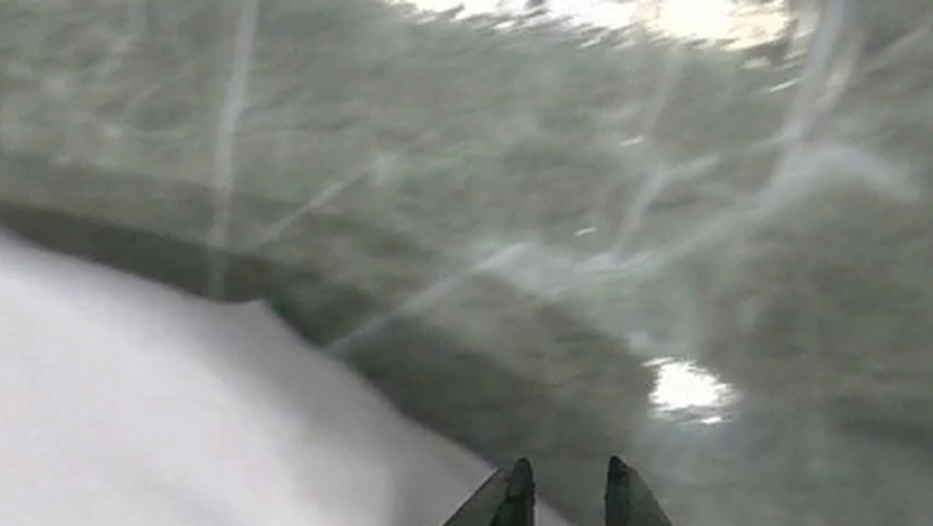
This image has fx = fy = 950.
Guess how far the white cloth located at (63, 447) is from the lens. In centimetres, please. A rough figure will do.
22
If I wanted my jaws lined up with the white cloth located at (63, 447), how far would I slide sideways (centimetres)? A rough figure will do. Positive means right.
-12
